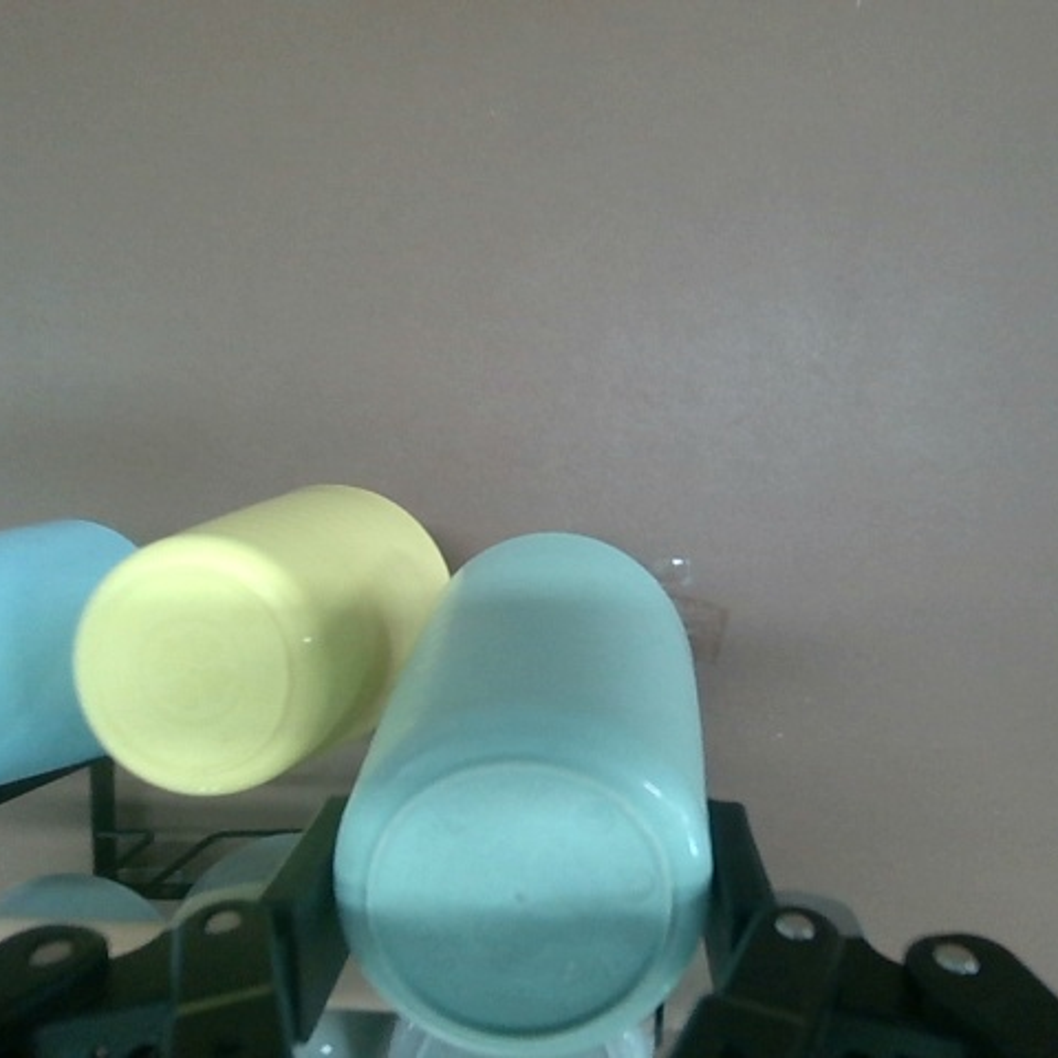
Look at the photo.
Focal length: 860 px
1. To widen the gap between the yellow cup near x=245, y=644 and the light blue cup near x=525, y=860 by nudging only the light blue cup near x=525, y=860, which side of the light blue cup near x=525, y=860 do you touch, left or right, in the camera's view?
left
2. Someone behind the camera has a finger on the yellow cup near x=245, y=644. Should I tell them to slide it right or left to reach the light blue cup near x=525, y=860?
right
